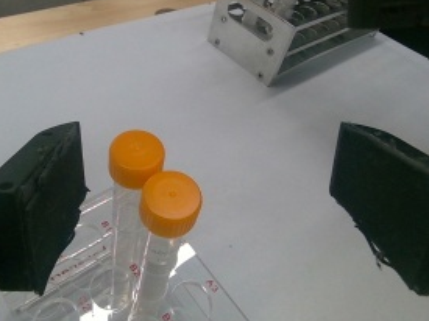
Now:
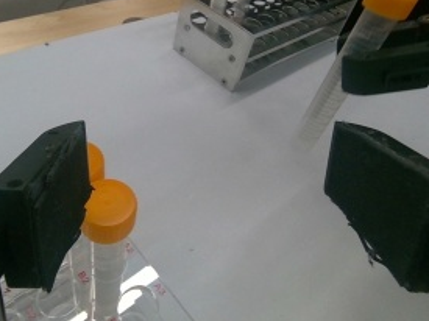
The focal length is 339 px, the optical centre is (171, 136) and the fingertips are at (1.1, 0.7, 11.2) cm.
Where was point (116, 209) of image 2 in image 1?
[180, 201]
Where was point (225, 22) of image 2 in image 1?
[265, 14]
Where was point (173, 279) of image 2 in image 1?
[216, 275]
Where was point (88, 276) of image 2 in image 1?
[139, 269]
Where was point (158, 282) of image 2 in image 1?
[210, 279]
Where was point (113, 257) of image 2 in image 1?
[168, 252]
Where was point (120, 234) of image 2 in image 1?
[183, 228]
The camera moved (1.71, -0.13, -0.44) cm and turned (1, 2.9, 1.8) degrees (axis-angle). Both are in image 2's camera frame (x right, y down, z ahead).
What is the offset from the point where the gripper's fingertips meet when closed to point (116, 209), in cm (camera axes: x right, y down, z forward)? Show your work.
Same point in image 1: (180, 201)
Lens distortion: small
Corrected for the turn = (180, 201) rotated by (-1, -2.9, -1.8) degrees = (165, 207)
Disparity in x = 165 - 116 = 49 px
Pixels from centre = 165 - 171 = -6 px
Depth = (focal length * move right - pixels from centre * move ahead) / disparity = (339 * 1.71 - (-6) * (-0.44)) / 49 = (579.69 - 2.64) / 49 = 577.05 / 49 = 11.8 cm
Right of the camera = (x - centre x) * depth / focal length = (116 - 171) * 11.8 / 339 = -1.9 cm
Down from the camera = (y - centre y) * depth / focal length = (209 - 136) * 11.8 / 339 = 2.5 cm
Offset = (right, down, depth) - fingertips = (-1.9, 2.5, 11.8) - (1.1, 0.7, 11.2) = (-3.0, 1.8, 0.6) cm
Between the fingers? no
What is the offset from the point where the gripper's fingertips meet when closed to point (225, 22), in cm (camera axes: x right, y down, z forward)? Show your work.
Same point in image 1: (265, 14)
Lens distortion: small
Corrected for the turn = (265, 14) rotated by (-1, -2.9, -1.8) degrees = (243, 20)
Disparity in x = 243 - 225 = 18 px
Pixels from centre = 243 - 171 = 72 px
Depth = (focal length * move right - pixels from centre * move ahead) / disparity = (339 * 1.71 - 72 * (-0.44)) / 18 = (579.69 - (-31.68)) / 18 = 611.37 / 18 = 34.0 cm
Right of the camera = (x - centre x) * depth / focal length = (225 - 171) * 34.0 / 339 = 5.4 cm
Down from the camera = (y - centre y) * depth / focal length = (22 - 136) * 34.0 / 339 = -11.4 cm
Offset = (right, down, depth) - fingertips = (5.4, -11.4, 34.0) - (1.1, 0.7, 11.2) = (4.3, -12.1, 22.8) cm
Between the fingers? no
